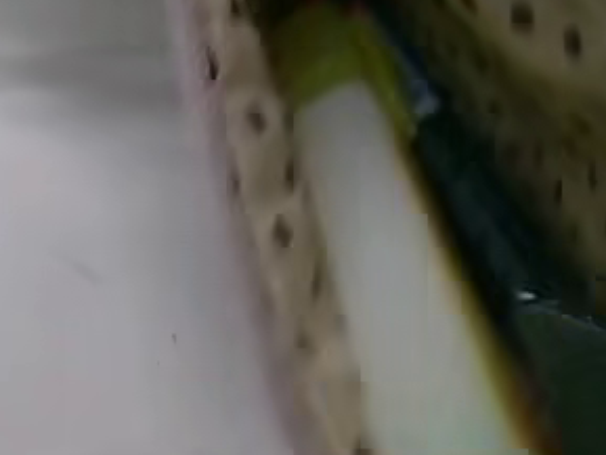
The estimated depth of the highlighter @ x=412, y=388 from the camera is 125 millimeters.
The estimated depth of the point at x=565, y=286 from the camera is 127 millimeters.
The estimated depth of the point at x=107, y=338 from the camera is 137 millimeters.
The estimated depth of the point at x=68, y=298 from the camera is 137 millimeters.
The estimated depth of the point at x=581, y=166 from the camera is 124 millimeters.
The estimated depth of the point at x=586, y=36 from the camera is 105 millimeters.
